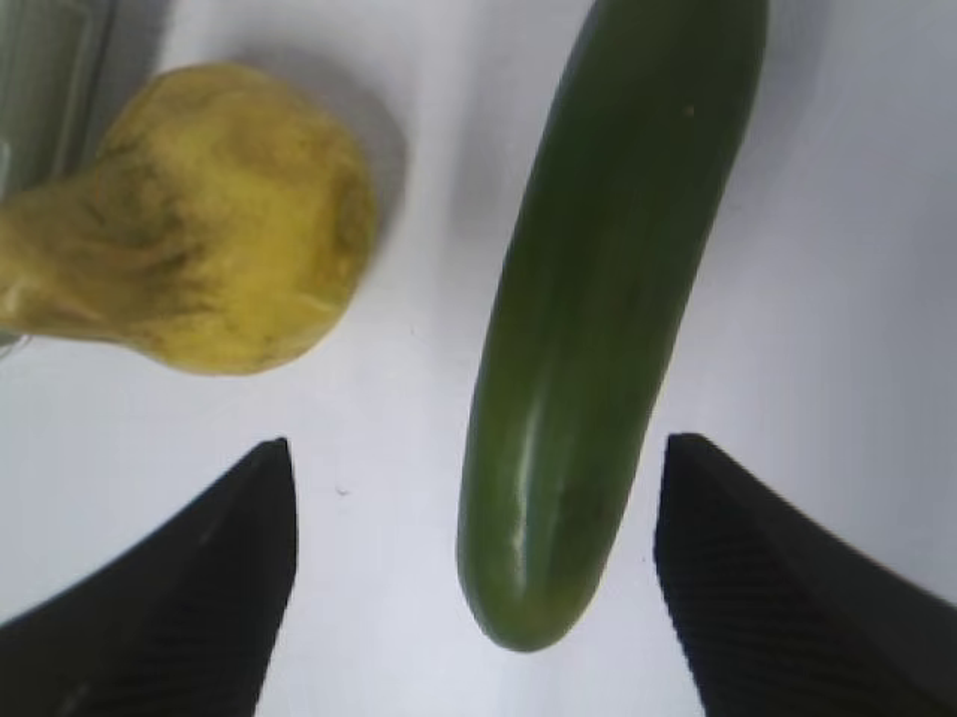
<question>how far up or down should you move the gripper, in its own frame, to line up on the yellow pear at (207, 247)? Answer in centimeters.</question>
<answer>up 2.7 cm</answer>
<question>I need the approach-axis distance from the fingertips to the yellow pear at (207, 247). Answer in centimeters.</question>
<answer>4.4 cm</answer>
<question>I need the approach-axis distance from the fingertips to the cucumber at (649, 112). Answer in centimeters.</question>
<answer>5.7 cm</answer>
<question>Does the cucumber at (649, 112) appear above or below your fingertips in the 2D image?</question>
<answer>above</answer>
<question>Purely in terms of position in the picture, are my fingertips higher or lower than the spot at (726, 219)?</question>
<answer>lower</answer>
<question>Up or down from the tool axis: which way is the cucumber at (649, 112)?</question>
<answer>up</answer>
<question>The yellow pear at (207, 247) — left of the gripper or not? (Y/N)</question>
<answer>Y</answer>
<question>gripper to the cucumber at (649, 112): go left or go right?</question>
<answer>right</answer>
